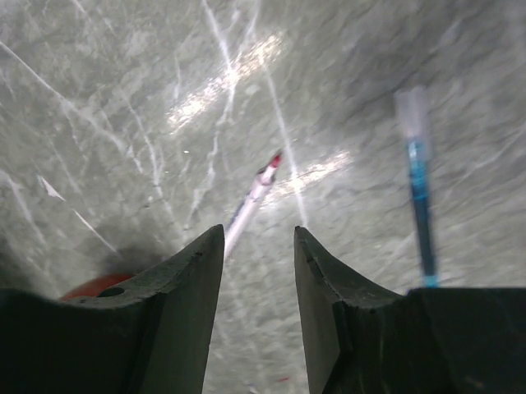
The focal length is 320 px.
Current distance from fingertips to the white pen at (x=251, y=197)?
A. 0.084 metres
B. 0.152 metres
A. 0.084 metres
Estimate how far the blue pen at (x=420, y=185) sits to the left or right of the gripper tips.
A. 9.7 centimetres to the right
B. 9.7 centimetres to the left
A. 9.7 centimetres to the right
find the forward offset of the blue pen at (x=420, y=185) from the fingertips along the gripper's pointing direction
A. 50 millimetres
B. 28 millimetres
A. 50 millimetres
